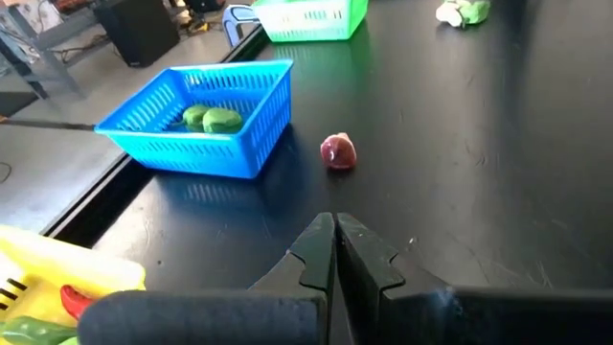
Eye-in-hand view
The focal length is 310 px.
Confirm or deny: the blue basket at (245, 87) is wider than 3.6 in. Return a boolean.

True

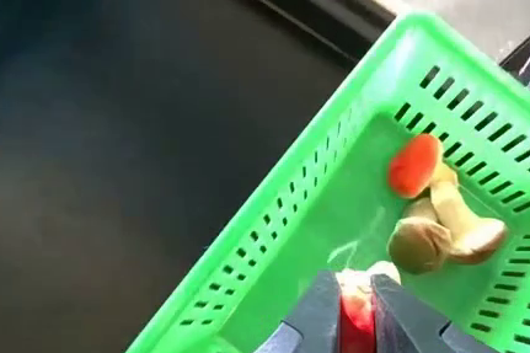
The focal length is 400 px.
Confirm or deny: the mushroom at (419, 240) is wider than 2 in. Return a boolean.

False

